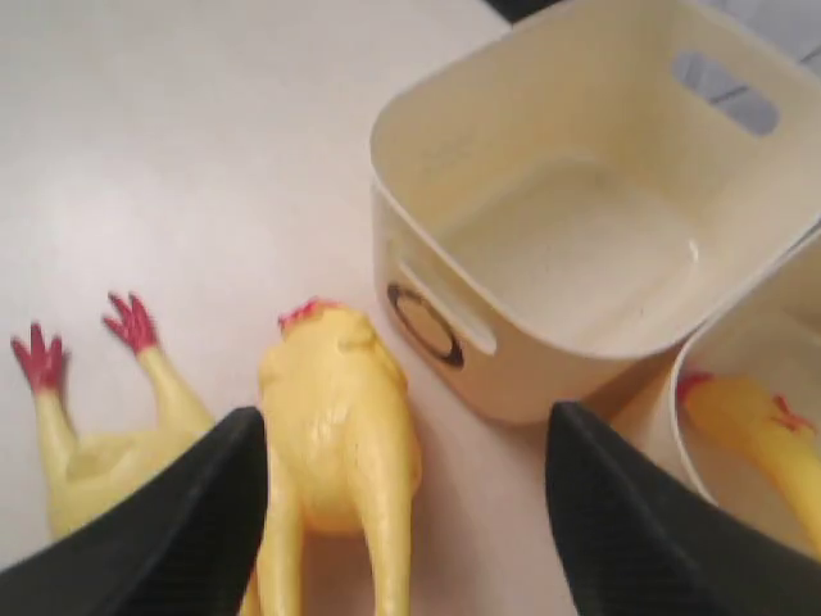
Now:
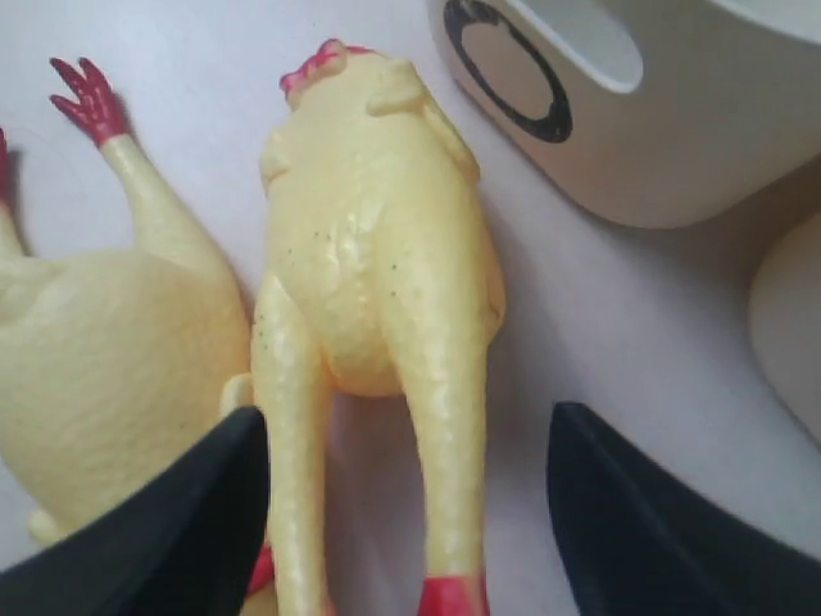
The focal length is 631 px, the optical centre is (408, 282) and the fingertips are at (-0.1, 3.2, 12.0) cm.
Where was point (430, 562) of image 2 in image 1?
out of view
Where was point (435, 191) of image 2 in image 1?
[381, 399]
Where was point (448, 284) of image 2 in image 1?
[390, 456]
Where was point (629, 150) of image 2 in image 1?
[495, 381]
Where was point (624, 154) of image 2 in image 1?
[493, 382]
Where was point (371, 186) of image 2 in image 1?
[341, 394]
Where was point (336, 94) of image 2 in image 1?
[316, 333]
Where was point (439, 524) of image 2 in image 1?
[384, 596]
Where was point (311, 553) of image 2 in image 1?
out of view
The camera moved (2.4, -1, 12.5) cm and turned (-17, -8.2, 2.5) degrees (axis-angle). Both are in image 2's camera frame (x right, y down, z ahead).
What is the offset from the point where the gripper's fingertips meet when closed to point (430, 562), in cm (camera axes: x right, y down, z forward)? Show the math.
Same point in image 1: out of view, so can't triangulate
Depth by eye ≈ 14.0 cm
Right of the camera = (x - centre x) * depth / focal length = (430 - 408) * 14.0 / 631 = 0.5 cm
Down from the camera = (y - centre y) * depth / focal length = (562 - 282) * 14.0 / 631 = 6.2 cm
Offset = (right, down, depth) - fingertips = (0.5, 6.2, 14.0) - (-0.1, 3.2, 12.0) = (0.6, 3.0, 2.0) cm
Between the fingers? no
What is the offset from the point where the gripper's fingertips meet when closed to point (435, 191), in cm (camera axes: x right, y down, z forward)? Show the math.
Same point in image 1: (381, 399)
Lens distortion: small
Without the rotation = (381, 399) rotated by (17, 8.2, -2.5) degrees = (473, 209)
Disparity in x = 473 - 435 = 38 px
Pixels from centre = 473 - 408 = 65 px
Depth = (focal length * move right - pixels from centre * move ahead) / disparity = (631 * 2.4 - 65 * 12.5) / 38 = (1514.4 - 812.5) / 38 = 701.9 / 38 = 18.5 cm
Right of the camera = (x - centre x) * depth / focal length = (435 - 408) * 18.5 / 631 = 0.8 cm
Down from the camera = (y - centre y) * depth / focal length = (191 - 282) * 18.5 / 631 = -2.7 cm
Offset = (right, down, depth) - fingertips = (0.8, -2.7, 18.5) - (-0.1, 3.2, 12.0) = (0.9, -5.9, 6.5) cm
Between the fingers? no
